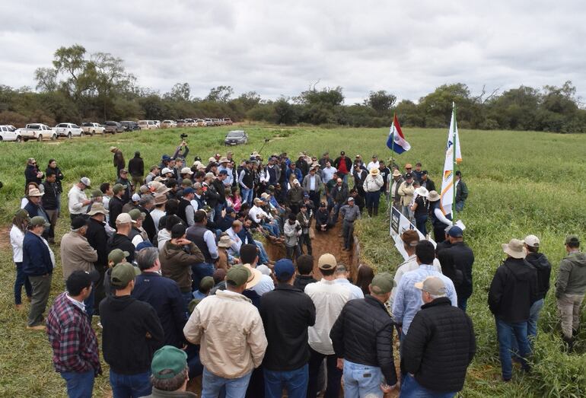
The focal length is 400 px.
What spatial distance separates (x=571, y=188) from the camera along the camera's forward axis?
15.4 meters

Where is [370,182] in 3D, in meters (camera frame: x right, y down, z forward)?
(2.38, -0.52, 12.31)

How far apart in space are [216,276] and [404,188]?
7282 millimetres

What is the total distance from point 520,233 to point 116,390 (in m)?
9.45

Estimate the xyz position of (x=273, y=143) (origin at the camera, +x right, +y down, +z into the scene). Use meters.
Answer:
(-1.66, -4.75, 34.09)

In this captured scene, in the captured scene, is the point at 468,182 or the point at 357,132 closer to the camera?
the point at 468,182

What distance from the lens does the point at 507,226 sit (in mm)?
10422

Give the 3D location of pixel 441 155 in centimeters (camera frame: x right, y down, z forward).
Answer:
(887, -259, 2378)

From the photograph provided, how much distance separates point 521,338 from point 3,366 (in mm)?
6507

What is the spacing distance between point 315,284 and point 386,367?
3.36ft

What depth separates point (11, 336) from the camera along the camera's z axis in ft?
18.5

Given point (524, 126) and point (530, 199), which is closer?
point (530, 199)

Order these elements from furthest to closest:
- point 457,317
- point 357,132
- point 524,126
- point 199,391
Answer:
point 524,126, point 357,132, point 199,391, point 457,317

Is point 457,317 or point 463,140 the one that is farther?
point 463,140

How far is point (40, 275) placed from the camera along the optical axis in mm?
5719

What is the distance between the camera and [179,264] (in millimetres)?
5020

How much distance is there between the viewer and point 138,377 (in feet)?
11.6

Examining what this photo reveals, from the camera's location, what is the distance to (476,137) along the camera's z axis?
39.6 metres

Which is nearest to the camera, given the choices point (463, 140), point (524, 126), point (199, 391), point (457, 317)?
point (457, 317)

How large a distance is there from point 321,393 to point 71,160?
58.0 ft

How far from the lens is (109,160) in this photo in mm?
19719

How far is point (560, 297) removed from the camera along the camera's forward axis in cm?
575

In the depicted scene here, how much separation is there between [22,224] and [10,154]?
51.7 feet
